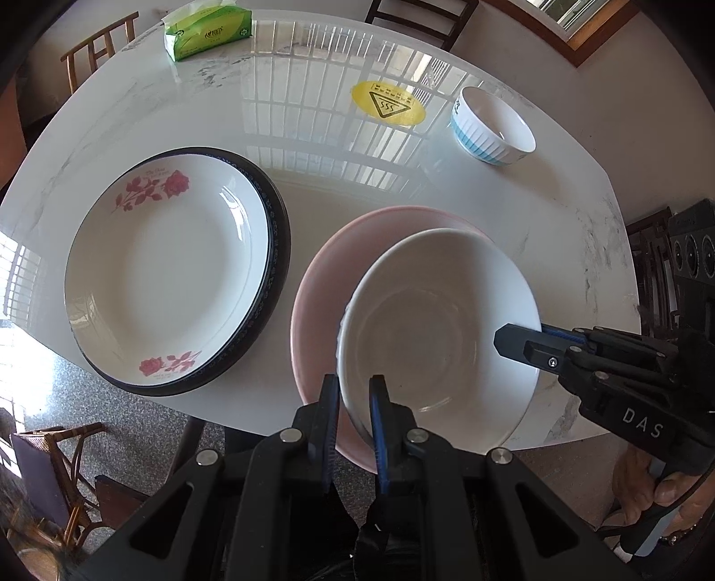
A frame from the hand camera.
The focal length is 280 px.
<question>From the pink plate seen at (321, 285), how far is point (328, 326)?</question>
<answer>Approximately 20 millimetres.</answer>
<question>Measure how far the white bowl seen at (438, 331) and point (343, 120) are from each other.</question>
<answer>Estimated: 239 millimetres.</answer>
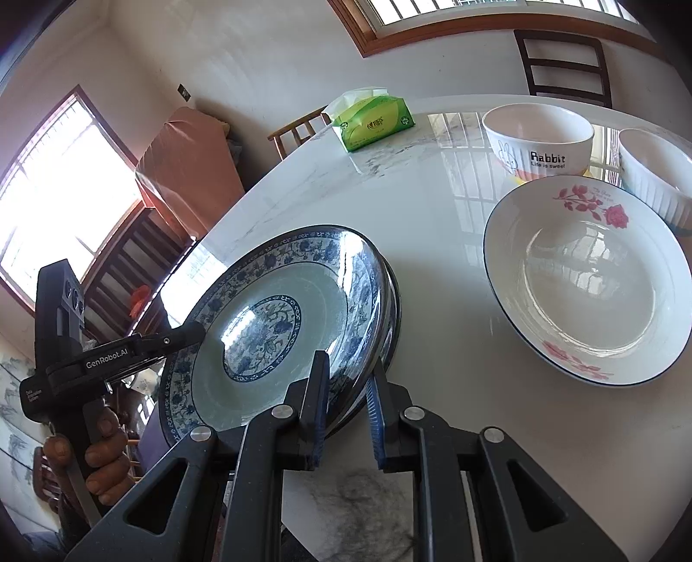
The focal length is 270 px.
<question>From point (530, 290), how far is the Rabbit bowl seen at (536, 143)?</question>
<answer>Approximately 118 millimetres.</answer>
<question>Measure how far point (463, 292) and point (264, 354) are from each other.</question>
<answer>Estimated: 150 millimetres.</answer>
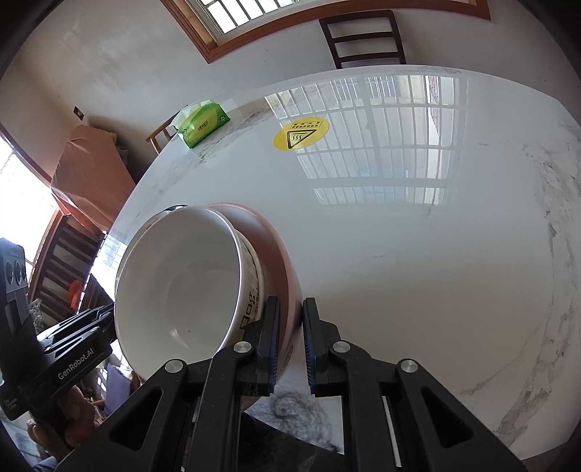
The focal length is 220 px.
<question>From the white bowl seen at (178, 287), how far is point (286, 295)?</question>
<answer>Approximately 97 millimetres.</answer>
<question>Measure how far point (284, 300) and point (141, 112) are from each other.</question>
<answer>Estimated: 2060 millimetres.</answer>
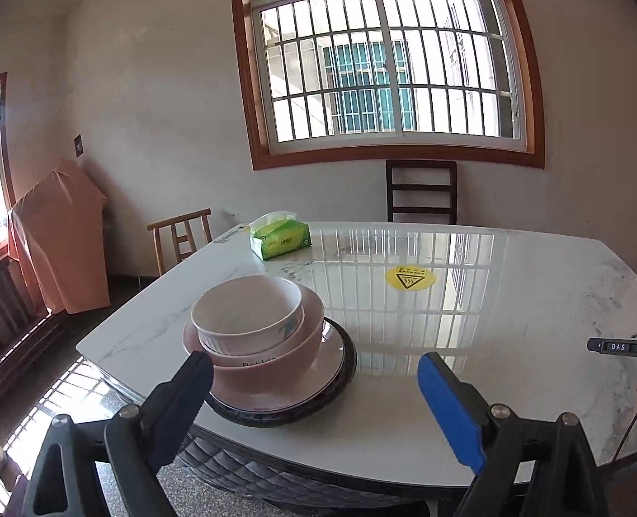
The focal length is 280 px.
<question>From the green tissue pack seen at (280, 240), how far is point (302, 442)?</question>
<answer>Approximately 477 millimetres.</answer>
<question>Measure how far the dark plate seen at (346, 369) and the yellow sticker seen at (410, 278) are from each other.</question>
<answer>Estimated: 276 millimetres.</answer>
